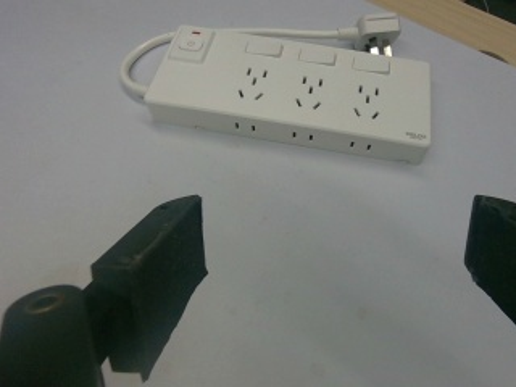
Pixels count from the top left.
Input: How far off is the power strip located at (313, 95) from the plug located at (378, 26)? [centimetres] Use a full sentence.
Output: The actual distance between the plug located at (378, 26) and the power strip located at (313, 95) is close to 9.0 centimetres.
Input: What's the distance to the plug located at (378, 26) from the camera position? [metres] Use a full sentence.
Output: From the lens, the plug located at (378, 26) is about 0.291 metres away.
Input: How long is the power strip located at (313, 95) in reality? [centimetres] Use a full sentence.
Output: The true length of the power strip located at (313, 95), not its pixel size, is 21.0 centimetres.
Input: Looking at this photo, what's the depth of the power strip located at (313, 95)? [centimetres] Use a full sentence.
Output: The power strip located at (313, 95) is at a depth of 26.5 centimetres.
